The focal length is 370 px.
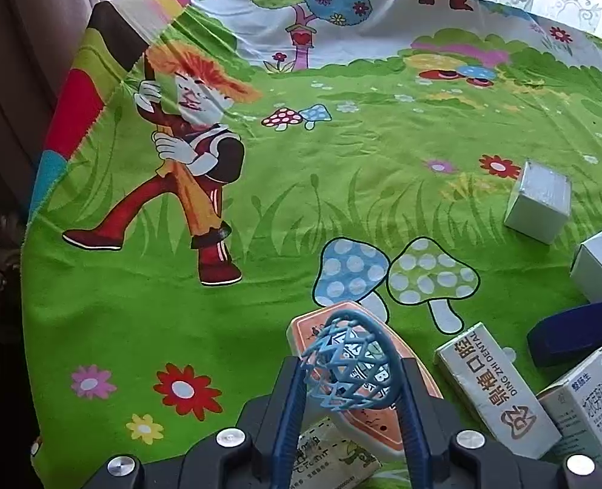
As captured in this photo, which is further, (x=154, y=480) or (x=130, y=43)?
(x=130, y=43)

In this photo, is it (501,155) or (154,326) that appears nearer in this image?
(154,326)

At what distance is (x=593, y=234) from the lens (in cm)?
23.1

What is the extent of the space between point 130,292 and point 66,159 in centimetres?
10.0

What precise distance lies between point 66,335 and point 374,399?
15.8cm

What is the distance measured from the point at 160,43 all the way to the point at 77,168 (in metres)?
0.167

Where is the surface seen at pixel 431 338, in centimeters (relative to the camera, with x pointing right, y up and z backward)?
(7.1, -5.1, -19.0)

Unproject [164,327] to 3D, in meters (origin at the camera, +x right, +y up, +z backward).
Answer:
(-0.076, -0.044, -0.194)

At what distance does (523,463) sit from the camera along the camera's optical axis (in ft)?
0.199

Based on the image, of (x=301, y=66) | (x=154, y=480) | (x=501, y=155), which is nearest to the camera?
(x=154, y=480)

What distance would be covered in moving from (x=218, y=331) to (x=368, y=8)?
48.9cm

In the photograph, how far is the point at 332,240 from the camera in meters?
0.240

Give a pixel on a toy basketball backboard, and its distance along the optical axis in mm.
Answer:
(385, 426), 113 mm

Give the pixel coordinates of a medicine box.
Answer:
(312, 481)

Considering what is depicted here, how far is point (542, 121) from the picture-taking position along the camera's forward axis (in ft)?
1.085

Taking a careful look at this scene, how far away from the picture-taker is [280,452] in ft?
0.236

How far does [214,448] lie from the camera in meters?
0.071

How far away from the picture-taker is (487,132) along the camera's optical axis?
31.4 cm

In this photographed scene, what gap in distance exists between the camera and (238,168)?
292mm
